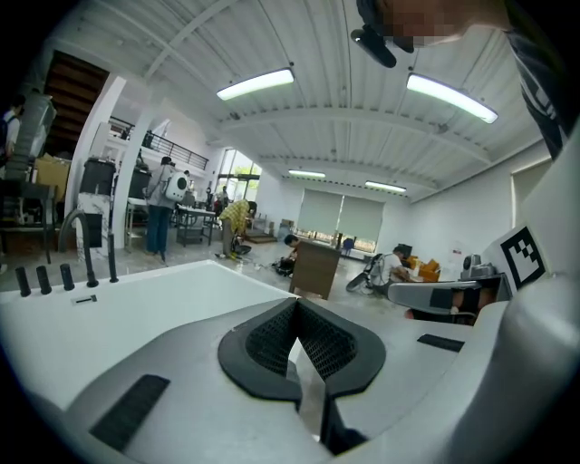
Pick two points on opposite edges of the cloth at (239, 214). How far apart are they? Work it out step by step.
Actual span: about 46.0 cm
Opposite edges: (230, 224), (248, 205)
Apparent span = sqrt((248 - 230)^2 + (224 - 205)^2) = 26 px
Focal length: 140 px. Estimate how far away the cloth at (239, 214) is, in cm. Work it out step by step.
Distance from the camera = focal length * actual span / apparent span = 140 * 46.0 / 26 = 247.7 cm
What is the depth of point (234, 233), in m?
2.403
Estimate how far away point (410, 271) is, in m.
3.081
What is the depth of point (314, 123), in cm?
226.6
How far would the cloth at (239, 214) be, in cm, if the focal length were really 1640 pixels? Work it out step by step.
Distance from the camera = focal length * actual span / apparent span = 1640 * 46.0 / 26 = 2901.5 cm
